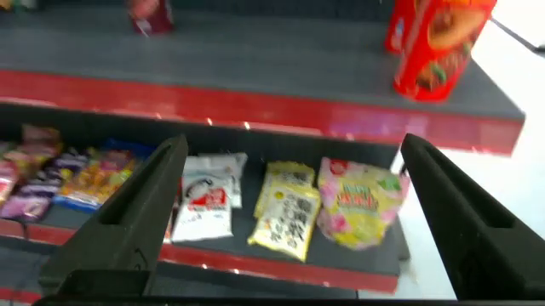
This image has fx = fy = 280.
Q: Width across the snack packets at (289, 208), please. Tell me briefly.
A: A gripper closing on the snack packets at (289, 208) needs an opening of about 12.0 centimetres.
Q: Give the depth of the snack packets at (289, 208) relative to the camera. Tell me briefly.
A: The snack packets at (289, 208) is at a depth of 68.7 centimetres.
